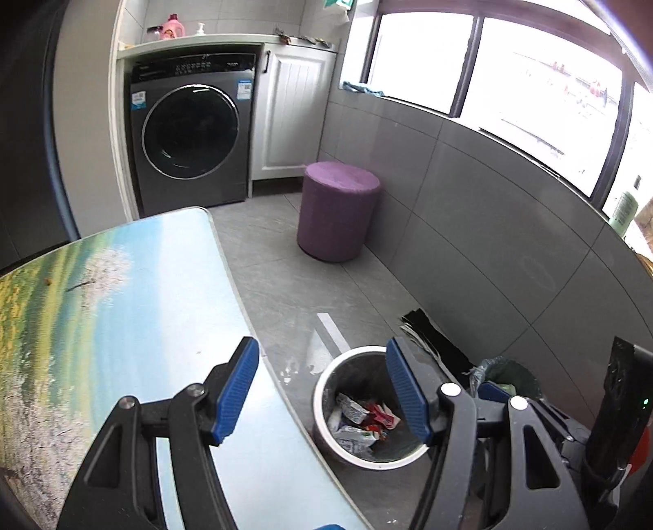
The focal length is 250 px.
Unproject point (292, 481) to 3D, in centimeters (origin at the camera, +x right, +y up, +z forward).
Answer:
(-2.4, -16.2, 14.5)

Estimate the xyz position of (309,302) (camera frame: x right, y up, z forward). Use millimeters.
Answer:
(-50, -100, 887)

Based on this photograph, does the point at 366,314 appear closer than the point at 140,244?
No

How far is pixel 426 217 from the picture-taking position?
84.1 cm

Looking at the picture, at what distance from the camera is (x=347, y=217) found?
91.3 cm

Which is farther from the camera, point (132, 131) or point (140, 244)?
point (132, 131)

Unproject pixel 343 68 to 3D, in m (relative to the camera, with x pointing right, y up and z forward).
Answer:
(0.102, 1.059, 0.960)

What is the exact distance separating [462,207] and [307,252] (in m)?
0.649

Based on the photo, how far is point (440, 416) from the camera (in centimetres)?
6.4

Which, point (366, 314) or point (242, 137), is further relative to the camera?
point (242, 137)

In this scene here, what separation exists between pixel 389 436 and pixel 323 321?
0.453 meters

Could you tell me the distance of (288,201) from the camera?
1402mm

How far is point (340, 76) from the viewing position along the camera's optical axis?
0.998 m

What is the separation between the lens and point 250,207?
130.0cm

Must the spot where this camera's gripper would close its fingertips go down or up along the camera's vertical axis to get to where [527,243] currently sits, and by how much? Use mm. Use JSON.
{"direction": "up", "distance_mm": 121}

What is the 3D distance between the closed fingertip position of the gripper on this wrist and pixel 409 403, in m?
0.063

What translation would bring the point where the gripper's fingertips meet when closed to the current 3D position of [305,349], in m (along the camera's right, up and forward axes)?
(-0.053, -0.196, 0.617)

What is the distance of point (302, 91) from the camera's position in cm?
104.8

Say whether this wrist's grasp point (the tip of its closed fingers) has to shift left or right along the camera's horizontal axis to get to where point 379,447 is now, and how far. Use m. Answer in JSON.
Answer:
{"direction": "right", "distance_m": 0.127}

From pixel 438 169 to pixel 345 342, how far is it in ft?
2.170

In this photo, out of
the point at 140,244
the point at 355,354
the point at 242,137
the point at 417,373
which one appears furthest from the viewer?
the point at 242,137

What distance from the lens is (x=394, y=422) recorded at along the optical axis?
0.483m

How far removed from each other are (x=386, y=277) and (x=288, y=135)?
35.80 inches

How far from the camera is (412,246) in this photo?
3.074 feet

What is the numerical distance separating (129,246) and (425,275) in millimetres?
922

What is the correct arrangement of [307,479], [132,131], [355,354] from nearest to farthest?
[307,479] → [355,354] → [132,131]

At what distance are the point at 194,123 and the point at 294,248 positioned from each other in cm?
76.9
